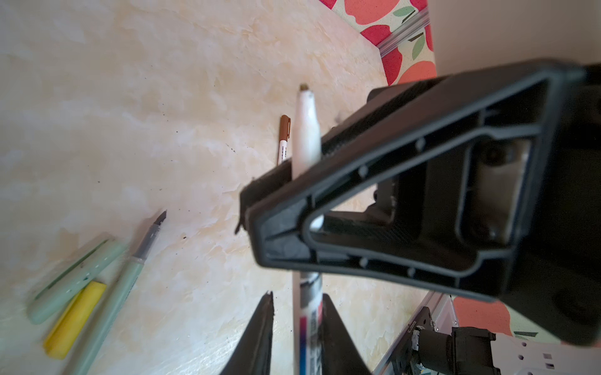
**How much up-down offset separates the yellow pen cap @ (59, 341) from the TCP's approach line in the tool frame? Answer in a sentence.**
In the end effector frame, the vertical misalignment between the approach axis and the yellow pen cap @ (59, 341) is 58 millimetres down.

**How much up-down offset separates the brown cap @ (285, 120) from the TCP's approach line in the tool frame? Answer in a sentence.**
In the end effector frame, the vertical misalignment between the approach axis and the brown cap @ (285, 120) is 24 millimetres up.

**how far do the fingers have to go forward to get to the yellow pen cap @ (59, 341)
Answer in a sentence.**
Measured along the approach axis, the fingertips are short of the yellow pen cap @ (59, 341) by 18 millimetres.

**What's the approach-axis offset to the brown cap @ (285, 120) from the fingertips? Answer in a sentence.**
Only counting the approach direction, the brown cap @ (285, 120) is forward of the fingertip plane by 264 millimetres.

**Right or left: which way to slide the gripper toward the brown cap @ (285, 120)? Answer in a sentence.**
To line up with the brown cap @ (285, 120), the gripper must shift left.

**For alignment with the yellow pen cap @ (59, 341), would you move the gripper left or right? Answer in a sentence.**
Relative to my fingers, the yellow pen cap @ (59, 341) is on my left.

